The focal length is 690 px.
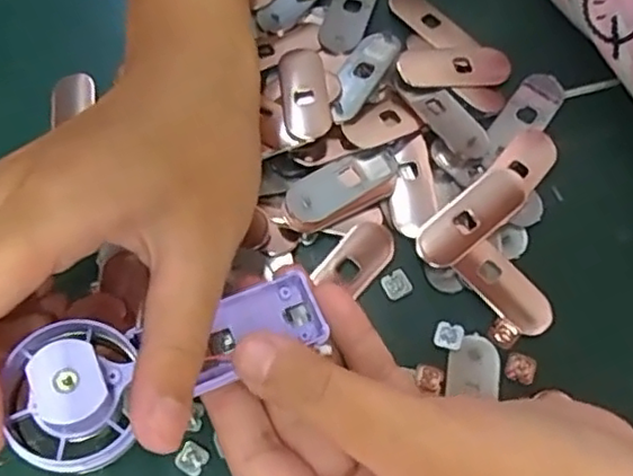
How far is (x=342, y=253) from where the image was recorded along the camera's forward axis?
0.864 feet

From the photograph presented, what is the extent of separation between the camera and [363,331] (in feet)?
0.724

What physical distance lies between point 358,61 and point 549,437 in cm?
17.3

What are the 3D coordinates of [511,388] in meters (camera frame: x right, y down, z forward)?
(0.071, 0.055, 0.253)

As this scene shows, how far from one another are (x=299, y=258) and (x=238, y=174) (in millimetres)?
69

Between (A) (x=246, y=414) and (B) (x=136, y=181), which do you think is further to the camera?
(A) (x=246, y=414)

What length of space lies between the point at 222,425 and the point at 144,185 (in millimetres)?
73

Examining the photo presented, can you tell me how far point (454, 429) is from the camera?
0.566 feet

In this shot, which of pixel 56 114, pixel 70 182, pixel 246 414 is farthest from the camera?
pixel 56 114

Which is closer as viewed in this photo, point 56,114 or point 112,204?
point 112,204

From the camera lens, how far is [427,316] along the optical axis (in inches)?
10.31

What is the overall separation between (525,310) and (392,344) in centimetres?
5.2

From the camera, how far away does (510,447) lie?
16.9 centimetres

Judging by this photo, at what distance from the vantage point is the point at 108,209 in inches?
6.84

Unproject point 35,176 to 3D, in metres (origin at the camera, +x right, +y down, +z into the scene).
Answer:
(-0.072, -0.016, 0.173)

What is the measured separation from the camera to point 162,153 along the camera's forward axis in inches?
7.45

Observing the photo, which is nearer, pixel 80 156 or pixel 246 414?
pixel 80 156

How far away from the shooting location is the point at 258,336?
0.194 metres

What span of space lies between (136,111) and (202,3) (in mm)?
51

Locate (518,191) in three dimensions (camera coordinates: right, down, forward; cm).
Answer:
(8.0, -1.9, 27.4)

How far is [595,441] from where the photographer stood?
0.598 feet

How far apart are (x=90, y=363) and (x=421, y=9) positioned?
21.4cm

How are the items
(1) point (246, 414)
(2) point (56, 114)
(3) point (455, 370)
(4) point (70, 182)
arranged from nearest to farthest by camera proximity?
1. (4) point (70, 182)
2. (1) point (246, 414)
3. (3) point (455, 370)
4. (2) point (56, 114)
